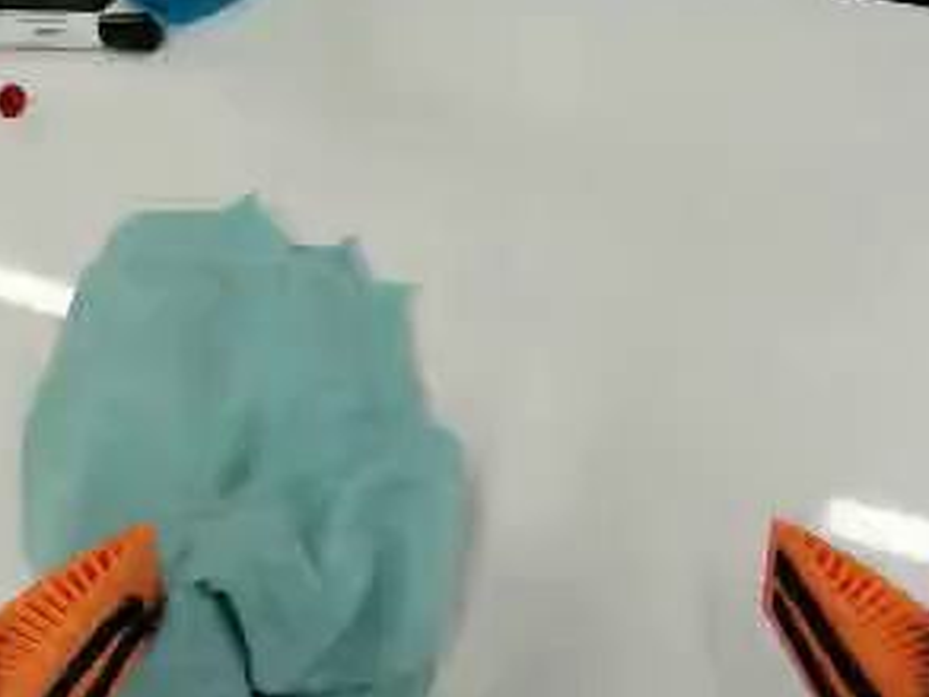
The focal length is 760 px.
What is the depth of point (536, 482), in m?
0.279
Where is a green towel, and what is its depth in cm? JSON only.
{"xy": [227, 396], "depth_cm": 25.5}
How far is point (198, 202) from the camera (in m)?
0.339
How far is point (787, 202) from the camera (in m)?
0.337
